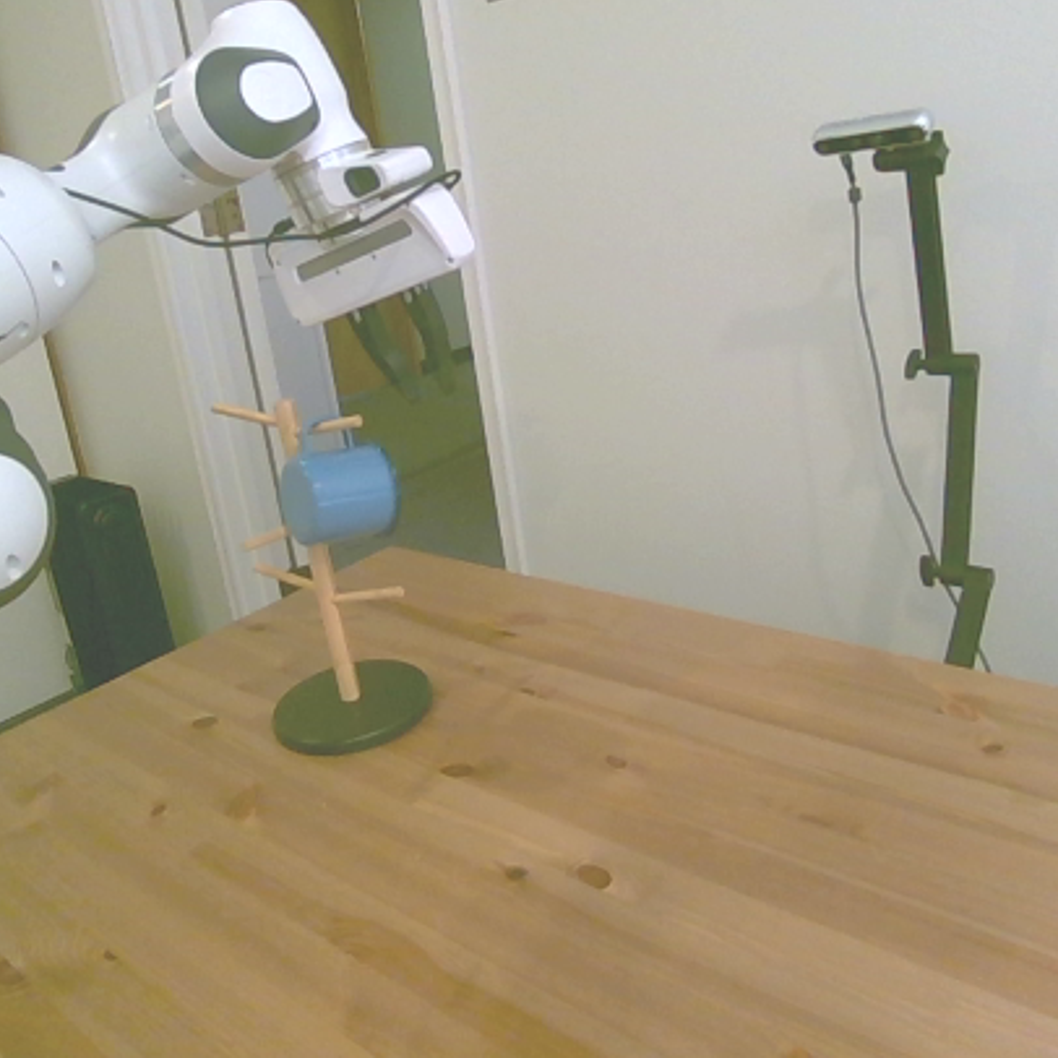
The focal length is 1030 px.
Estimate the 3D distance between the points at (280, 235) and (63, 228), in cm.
33.4
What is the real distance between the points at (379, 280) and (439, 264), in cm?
6.6
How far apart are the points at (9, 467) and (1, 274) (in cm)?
12.1
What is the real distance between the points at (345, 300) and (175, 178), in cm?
17.7
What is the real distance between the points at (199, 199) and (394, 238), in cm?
15.5
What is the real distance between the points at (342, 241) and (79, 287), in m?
0.290
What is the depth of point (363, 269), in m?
0.877
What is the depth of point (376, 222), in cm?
84.9
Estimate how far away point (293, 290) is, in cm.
92.5
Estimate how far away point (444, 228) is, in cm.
82.0
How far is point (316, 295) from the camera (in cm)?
91.4
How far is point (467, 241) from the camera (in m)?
0.838
